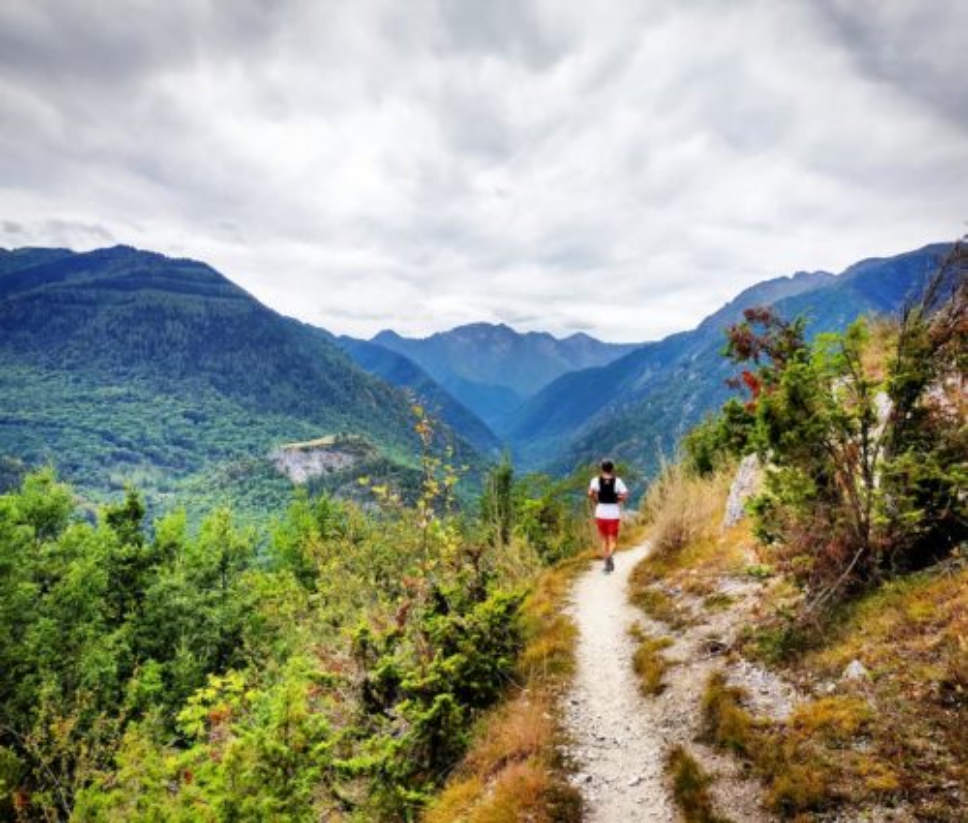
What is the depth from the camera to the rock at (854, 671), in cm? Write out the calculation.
Edge pixels: (842, 672), (868, 672)
Actual size across the line of sight ~ 23.7 cm
Size in the image = 868 - 842 = 26 px
Focal length ~ 600 px
Distance = focal length * actual size / size in the image = 600 * 23.7 / 26 = 546.9 cm
